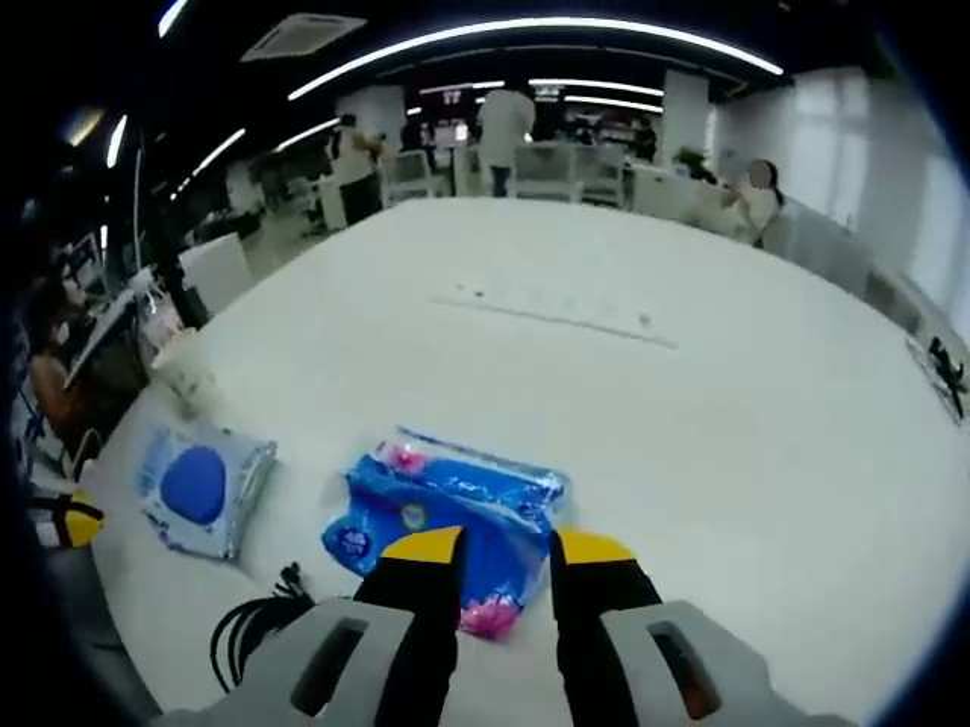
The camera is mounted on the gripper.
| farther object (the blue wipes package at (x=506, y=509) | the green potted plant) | The green potted plant. |
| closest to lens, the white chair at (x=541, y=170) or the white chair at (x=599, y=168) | The white chair at (x=541, y=170). |
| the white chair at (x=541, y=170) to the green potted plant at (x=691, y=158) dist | 71 inches. |
